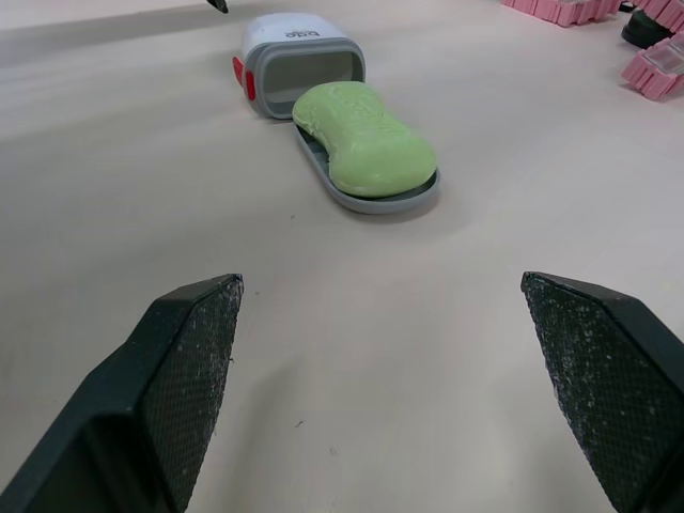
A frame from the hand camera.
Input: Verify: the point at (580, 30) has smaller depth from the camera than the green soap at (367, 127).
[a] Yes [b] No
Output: [b] No
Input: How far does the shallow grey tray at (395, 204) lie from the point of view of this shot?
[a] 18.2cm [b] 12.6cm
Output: [a] 18.2cm
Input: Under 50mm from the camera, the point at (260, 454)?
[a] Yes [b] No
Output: [b] No
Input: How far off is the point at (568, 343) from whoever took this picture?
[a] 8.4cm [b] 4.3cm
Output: [a] 8.4cm
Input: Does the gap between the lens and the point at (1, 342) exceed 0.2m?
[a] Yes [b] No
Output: [b] No
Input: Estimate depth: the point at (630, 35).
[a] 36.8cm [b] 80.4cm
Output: [a] 36.8cm
